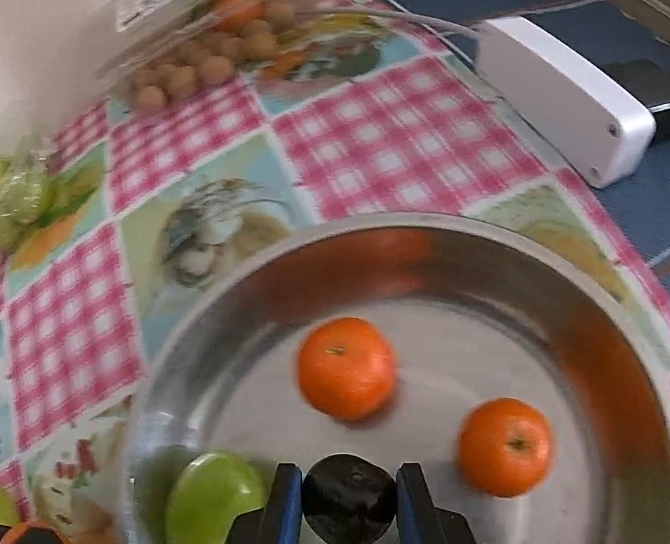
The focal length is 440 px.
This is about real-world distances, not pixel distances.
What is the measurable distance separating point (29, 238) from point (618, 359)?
1.339 ft

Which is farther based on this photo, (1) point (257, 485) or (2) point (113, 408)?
(2) point (113, 408)

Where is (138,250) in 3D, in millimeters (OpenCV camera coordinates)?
(-123, -18, 258)

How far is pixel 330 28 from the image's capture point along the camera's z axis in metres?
0.328

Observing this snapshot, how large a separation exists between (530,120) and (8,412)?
0.388 metres

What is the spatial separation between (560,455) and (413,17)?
0.299m

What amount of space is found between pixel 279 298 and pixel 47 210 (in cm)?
25.9

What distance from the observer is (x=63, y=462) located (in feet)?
0.676

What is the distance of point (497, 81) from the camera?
0.796ft

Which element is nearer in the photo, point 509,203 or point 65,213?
point 509,203

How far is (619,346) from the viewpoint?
0.457 feet

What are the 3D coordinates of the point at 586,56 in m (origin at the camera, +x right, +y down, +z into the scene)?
(0.179, -0.171, 0.259)

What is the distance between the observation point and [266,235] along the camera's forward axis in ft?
0.778

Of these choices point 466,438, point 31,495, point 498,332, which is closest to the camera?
point 466,438

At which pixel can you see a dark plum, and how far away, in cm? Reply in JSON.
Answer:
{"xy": [347, 502], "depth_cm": 10.8}

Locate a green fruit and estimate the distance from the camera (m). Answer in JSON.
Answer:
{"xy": [212, 502], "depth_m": 0.147}

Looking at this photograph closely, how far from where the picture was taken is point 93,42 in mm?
338

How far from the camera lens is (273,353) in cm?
19.9

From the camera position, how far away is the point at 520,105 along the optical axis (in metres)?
0.234
